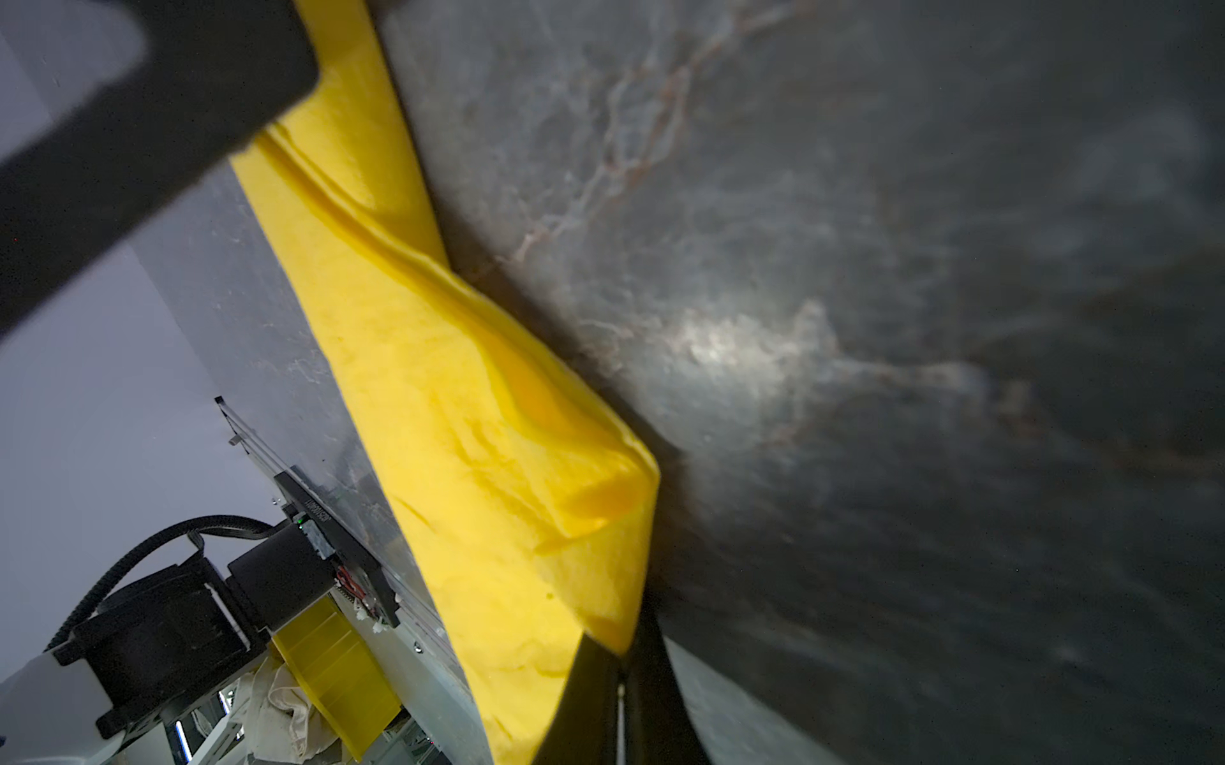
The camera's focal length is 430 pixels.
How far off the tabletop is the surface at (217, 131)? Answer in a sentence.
Its height is 29 mm.

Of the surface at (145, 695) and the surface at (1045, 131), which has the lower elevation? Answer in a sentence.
The surface at (1045, 131) is lower.

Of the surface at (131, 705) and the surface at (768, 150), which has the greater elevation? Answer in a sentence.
The surface at (131, 705) is higher.

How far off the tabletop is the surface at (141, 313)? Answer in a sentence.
Its height is 16 mm.

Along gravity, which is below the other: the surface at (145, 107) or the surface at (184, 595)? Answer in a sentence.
It's the surface at (145, 107).

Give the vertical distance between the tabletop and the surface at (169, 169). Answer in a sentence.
Its height is 34 mm.

